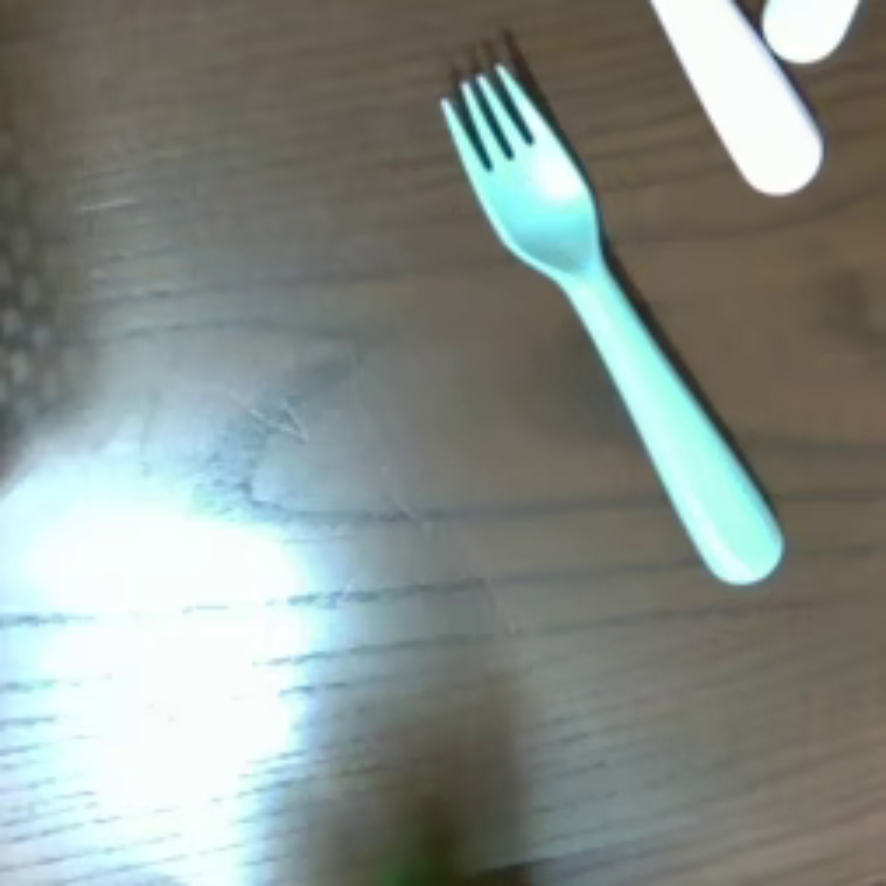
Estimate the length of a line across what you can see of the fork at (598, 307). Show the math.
Actual size ≈ 15.8 cm
Edge pixels: (469, 77), (752, 581)
Size in the image = √((752 − 469)² + (581 − 77)²) = 578 px
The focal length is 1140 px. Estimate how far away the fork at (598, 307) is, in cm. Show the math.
Depth = focal length × actual size ÷ size in the image = 1140 × 15.8 ÷ 578 = 31.2 cm
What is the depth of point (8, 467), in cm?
30.1
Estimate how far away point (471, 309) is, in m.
0.299
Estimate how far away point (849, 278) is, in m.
0.304
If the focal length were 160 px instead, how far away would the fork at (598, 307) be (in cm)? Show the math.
Depth = focal length × actual size ÷ size in the image = 160 × 15.8 ÷ 578 = 4.4 cm
